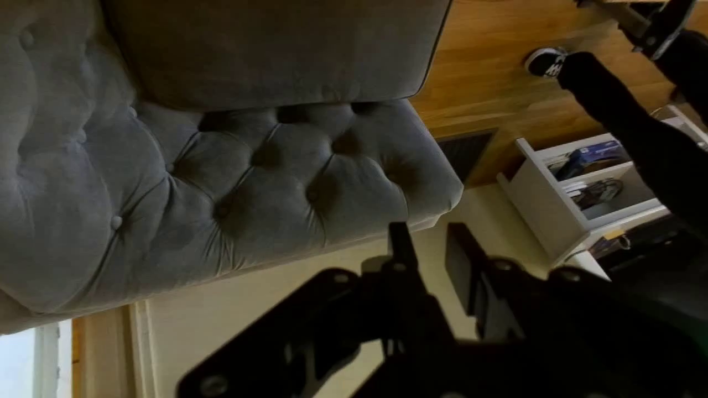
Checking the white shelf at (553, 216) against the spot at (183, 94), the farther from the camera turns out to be the white shelf at (553, 216).
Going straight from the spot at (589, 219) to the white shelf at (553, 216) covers 20.8 cm.
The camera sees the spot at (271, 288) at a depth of 182.6 cm.
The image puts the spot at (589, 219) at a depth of 213.2 cm.
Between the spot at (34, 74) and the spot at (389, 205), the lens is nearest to the spot at (34, 74).
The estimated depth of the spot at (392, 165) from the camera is 81.5 cm.
